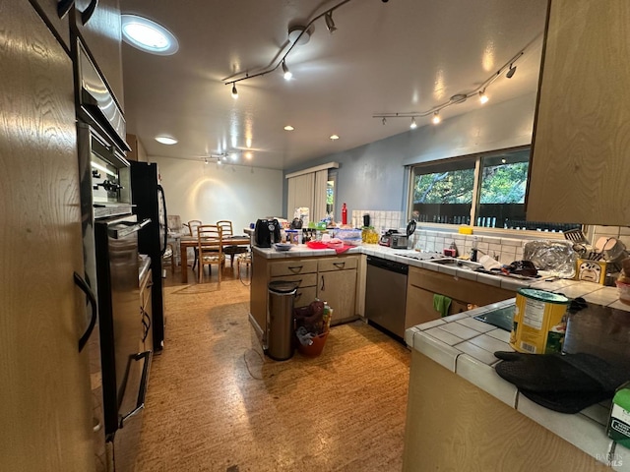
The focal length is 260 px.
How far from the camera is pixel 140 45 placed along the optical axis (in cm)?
165

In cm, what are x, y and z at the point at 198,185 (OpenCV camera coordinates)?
(-278, -121, 617)

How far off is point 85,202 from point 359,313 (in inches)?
107

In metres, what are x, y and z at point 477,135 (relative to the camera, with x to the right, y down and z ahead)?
(1.59, -0.98, 2.53)

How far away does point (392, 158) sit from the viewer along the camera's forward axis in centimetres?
347

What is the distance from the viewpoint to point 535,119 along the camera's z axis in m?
0.64

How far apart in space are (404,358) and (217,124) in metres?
3.40

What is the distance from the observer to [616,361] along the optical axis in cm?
68

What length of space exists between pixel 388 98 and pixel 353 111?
428mm

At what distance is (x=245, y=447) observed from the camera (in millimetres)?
1410

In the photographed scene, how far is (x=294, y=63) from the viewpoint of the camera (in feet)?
5.99

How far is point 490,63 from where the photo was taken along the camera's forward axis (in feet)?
5.73

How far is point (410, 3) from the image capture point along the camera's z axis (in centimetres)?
129

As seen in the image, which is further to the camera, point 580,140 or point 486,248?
point 486,248

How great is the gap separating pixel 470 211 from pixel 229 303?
310 centimetres

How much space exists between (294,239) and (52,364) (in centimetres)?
242

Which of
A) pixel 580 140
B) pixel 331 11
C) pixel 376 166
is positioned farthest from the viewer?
pixel 376 166

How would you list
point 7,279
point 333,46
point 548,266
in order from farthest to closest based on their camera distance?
1. point 548,266
2. point 333,46
3. point 7,279

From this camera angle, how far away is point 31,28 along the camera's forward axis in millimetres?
493

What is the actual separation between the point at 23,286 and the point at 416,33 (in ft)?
6.49

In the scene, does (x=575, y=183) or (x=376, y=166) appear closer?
(x=575, y=183)

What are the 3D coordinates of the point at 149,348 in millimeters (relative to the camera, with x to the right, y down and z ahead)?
(-1206, 820, 1887)
